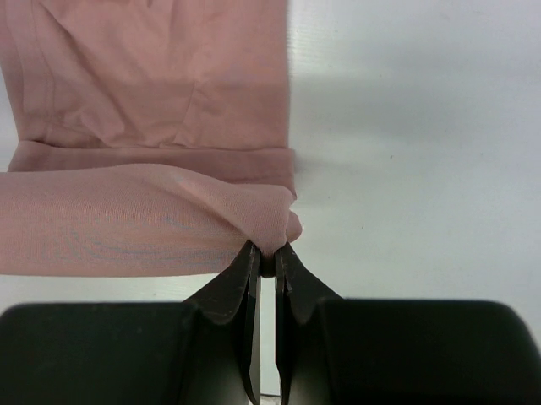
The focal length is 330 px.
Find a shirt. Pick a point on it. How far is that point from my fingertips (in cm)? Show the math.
Where the fingertips would meet: pixel (267, 247), depth: about 14.9 cm
Shirt: pixel (128, 219), depth: about 15.0 cm
Ahead = object depth - fingertip depth = 15.0 - 14.9 = 0.1 cm
Right of the fingertips: about -6.3 cm
Down from the fingertips: about -1.2 cm
Distance = sqrt(ahead^2 + right^2 + down^2) = sqrt(0.1^2 + (-6.3)^2 + (-1.2)^2) = 6.4 cm
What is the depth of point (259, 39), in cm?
25.3
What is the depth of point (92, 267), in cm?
16.2
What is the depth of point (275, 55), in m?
0.257
